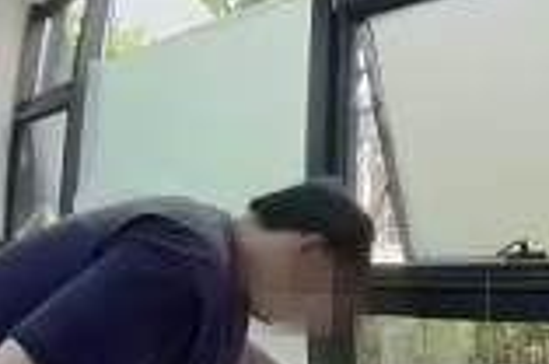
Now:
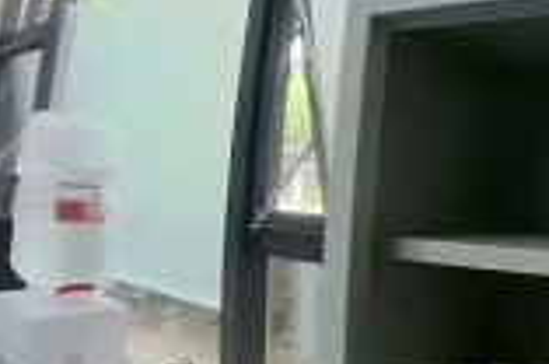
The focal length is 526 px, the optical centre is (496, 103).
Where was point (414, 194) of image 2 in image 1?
out of view
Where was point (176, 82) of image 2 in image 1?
[226, 134]
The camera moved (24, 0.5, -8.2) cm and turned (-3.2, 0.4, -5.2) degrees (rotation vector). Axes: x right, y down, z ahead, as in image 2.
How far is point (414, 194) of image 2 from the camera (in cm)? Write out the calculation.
In image 1: out of view, so can't triangulate
Depth by eye ≈ 54.2 cm
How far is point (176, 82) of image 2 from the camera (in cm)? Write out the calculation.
In image 1: (226, 134)
Lens distortion: too large to triangulate
Depth by eye ≈ 179.7 cm
